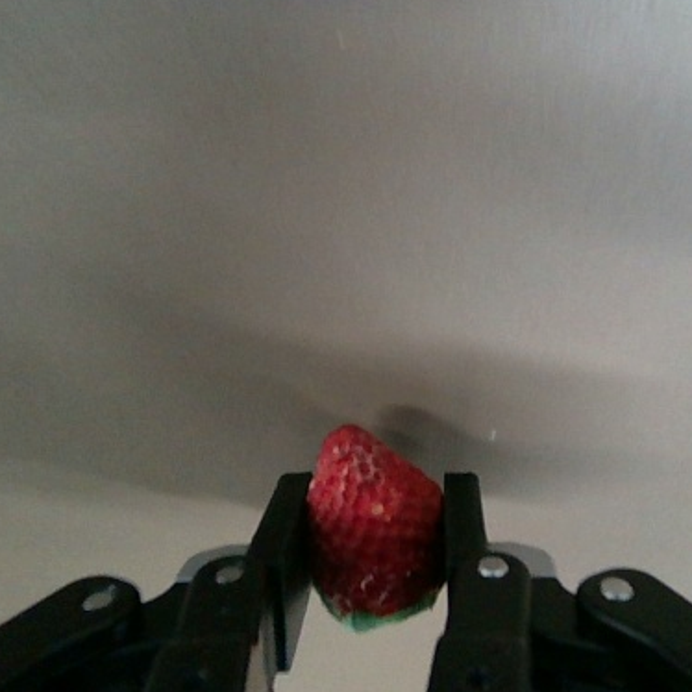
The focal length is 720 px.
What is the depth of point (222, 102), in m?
0.127
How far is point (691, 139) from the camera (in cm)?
13.0
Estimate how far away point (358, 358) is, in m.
0.150
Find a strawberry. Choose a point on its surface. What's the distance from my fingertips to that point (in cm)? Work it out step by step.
Where the fingertips would meet: pixel (379, 517), depth ≈ 16.4 cm
Strawberry: pixel (374, 522), depth ≈ 13.7 cm
Forward = object depth − fingertip depth = 13.7 − 16.4 = -2.7 cm
Right of the fingertips ≈ 0.1 cm
Down from the fingertips ≈ -0.9 cm
Straight-line distance = √(forward² + right² + down²) = √((-2.7)² + 0.1² + (-0.9)²) = 2.8 cm
